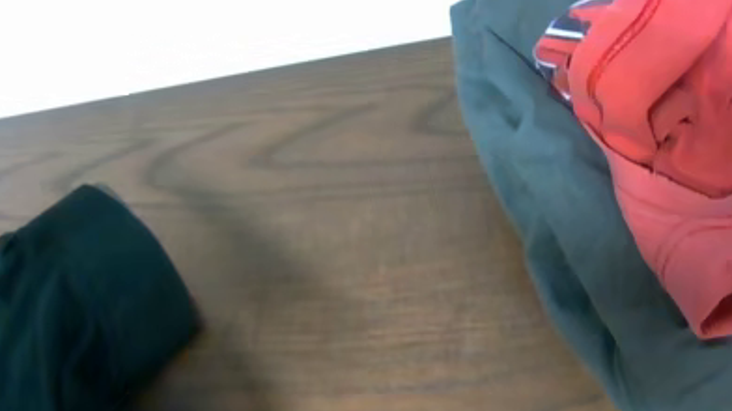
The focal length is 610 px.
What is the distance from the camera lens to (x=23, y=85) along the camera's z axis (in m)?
0.591

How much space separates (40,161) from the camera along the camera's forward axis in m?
0.581

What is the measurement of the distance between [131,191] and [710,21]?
440 millimetres

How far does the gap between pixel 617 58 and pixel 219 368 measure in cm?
30.7

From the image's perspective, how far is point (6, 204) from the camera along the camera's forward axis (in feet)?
1.839

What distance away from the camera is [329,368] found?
386 mm

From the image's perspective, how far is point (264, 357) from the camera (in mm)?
404

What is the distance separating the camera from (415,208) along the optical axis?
1.439ft

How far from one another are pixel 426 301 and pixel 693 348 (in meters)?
0.169

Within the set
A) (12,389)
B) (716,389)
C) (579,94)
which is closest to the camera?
(716,389)

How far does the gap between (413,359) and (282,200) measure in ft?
0.558

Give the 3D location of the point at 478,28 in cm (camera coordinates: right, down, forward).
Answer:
(6.7, -10.3, 36.5)

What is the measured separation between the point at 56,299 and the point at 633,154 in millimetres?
426

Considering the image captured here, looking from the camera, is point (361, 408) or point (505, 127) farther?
point (361, 408)

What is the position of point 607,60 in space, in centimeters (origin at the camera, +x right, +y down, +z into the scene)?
(11.5, -6.9, 29.5)

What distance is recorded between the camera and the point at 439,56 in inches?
20.28

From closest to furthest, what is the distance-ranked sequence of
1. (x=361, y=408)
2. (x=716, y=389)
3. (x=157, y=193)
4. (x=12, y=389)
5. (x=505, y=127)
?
1. (x=716, y=389)
2. (x=505, y=127)
3. (x=361, y=408)
4. (x=12, y=389)
5. (x=157, y=193)

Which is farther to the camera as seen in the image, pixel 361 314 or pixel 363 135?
pixel 363 135

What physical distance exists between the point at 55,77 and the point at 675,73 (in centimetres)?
53.4

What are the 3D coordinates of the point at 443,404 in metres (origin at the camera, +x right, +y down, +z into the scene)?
(0.046, 0.119, 0.355)

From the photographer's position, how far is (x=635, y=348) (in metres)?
0.270

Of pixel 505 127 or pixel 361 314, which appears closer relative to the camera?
pixel 505 127

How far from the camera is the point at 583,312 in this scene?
29.8 centimetres
